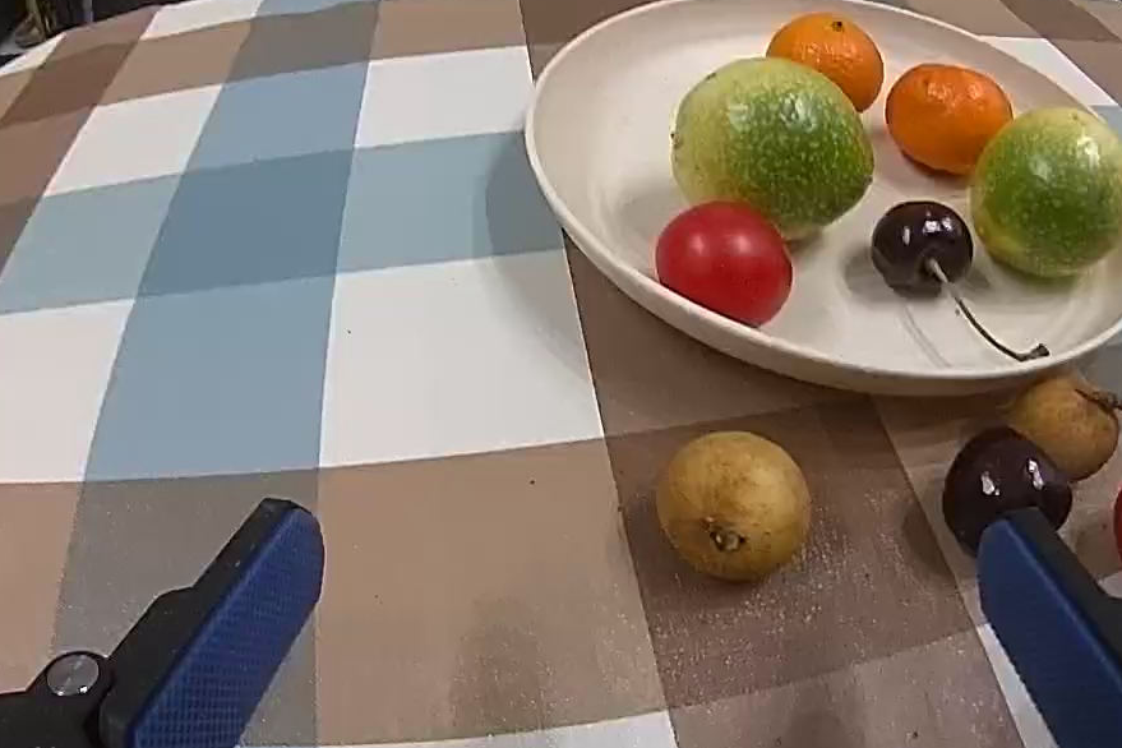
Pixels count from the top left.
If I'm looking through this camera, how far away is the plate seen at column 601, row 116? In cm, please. 25.1
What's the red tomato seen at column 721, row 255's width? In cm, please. 3.2
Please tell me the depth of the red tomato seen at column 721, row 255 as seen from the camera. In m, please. 0.174
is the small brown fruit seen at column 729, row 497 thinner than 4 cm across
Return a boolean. true
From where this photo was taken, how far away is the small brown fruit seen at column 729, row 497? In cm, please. 13.5
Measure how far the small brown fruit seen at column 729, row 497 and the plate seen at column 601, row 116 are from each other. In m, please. 0.151
